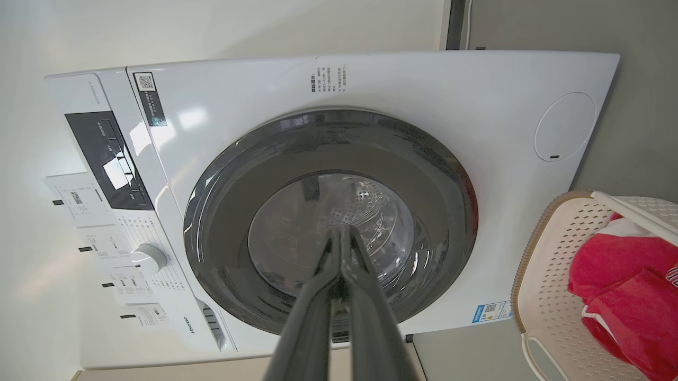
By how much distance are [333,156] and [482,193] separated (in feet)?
0.881

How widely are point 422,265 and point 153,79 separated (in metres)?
0.514

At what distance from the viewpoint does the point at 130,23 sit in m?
0.573

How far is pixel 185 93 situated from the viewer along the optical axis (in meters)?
0.336

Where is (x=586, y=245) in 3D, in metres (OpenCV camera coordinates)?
(0.387, 0.085, 0.386)

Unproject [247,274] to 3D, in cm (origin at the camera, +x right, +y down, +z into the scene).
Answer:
(-16.4, 15.3, 47.2)

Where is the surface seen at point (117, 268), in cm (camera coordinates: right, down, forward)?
(-44.7, 15.8, 51.3)

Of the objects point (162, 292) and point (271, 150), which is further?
point (162, 292)

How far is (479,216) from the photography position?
45.7 cm

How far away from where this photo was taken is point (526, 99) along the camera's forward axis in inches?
14.40

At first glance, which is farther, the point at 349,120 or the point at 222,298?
the point at 222,298

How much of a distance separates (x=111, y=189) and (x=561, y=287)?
77.9 centimetres

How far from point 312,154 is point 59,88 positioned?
36.6cm

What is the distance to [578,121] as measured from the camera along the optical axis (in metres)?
0.386

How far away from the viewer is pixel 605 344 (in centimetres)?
39.4

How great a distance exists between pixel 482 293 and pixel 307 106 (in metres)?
0.545

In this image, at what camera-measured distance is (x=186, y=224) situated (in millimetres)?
399

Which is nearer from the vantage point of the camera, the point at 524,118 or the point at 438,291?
the point at 524,118

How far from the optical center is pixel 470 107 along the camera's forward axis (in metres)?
0.366

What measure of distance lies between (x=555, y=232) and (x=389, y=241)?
0.862 feet

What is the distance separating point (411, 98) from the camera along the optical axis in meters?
0.353
